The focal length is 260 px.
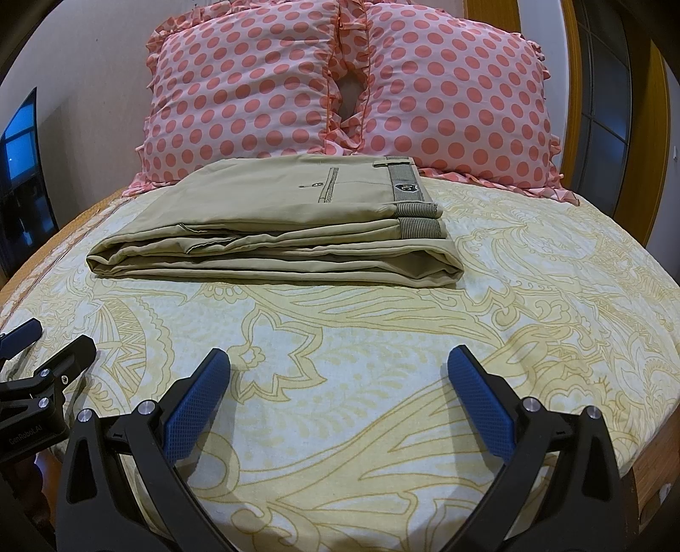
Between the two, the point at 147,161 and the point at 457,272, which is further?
the point at 147,161

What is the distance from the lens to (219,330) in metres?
0.131

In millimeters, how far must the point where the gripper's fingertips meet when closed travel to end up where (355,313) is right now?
22

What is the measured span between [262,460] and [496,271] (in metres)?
0.182

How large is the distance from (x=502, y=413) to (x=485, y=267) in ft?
0.429

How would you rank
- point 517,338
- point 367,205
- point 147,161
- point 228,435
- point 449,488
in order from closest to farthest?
1. point 449,488
2. point 228,435
3. point 517,338
4. point 367,205
5. point 147,161

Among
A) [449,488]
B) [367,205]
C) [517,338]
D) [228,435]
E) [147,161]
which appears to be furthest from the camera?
[147,161]

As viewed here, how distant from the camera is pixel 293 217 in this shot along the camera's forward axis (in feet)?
0.572

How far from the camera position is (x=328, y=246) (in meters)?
0.172

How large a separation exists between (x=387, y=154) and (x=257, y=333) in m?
0.372

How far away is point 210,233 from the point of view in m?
0.171

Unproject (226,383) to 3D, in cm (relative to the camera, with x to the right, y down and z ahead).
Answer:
(-5.0, 4.6, 10.0)

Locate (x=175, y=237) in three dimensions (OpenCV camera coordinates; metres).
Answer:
(-0.121, -0.029, 0.164)

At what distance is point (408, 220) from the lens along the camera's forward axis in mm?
181

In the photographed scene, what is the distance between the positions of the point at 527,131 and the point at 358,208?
15.77 inches

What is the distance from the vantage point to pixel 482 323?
0.421 ft

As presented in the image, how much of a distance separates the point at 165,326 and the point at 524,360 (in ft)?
0.652

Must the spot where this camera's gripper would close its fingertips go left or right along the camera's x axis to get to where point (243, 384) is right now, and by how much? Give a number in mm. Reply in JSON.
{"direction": "left", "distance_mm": 44}

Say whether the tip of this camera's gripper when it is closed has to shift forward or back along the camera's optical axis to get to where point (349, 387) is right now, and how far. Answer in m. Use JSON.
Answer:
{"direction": "back", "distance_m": 0.024}

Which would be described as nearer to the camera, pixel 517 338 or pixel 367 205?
pixel 517 338

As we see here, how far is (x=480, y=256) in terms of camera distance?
0.182 m

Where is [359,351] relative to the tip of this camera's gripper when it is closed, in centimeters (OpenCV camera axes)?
(0.8, -0.1, -0.9)

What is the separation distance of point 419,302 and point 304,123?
0.384 metres

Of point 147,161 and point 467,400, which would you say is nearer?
point 467,400

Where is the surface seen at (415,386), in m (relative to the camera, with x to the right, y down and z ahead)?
(0.033, 0.048, 0.104)

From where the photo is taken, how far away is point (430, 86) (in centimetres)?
32.3

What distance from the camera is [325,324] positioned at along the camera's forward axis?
0.441 feet
